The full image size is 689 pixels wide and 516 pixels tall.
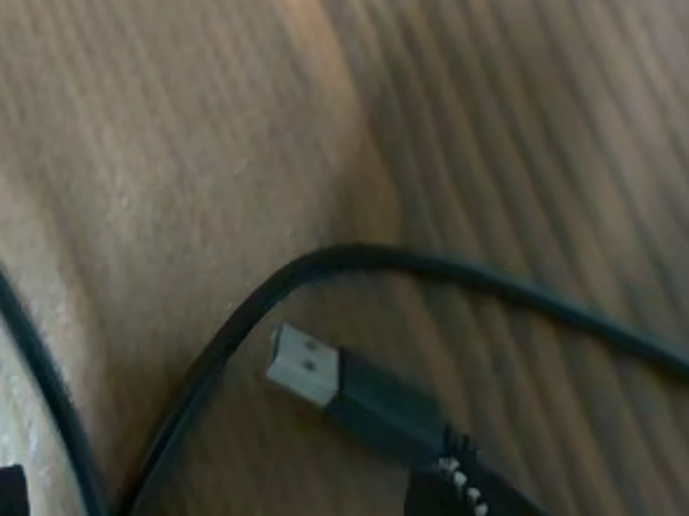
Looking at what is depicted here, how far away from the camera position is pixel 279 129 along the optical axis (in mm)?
151

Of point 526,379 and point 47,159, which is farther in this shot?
point 526,379

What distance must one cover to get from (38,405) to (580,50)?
0.451 feet

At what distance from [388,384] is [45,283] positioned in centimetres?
6.6

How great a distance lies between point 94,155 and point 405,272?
0.214 ft

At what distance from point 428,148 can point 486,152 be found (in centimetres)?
1.3

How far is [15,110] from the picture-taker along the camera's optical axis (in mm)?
133

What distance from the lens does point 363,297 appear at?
15.2cm

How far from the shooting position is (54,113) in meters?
0.135

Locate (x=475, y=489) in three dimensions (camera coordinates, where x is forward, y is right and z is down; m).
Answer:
(0.086, 0.014, 0.025)

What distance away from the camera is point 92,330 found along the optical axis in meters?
0.133

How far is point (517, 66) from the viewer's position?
0.172m

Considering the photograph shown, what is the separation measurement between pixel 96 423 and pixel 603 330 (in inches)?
4.13

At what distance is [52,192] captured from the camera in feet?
0.438

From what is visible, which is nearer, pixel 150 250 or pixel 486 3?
pixel 150 250

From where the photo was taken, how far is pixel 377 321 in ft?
0.502

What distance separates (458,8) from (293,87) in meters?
0.043

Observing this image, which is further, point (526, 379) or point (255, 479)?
point (526, 379)

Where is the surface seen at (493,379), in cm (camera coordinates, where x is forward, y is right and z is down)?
(16.0, 2.9, 2.4)

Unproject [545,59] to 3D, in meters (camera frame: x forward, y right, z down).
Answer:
(0.174, 0.043, -0.044)

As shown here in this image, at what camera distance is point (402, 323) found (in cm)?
15.5
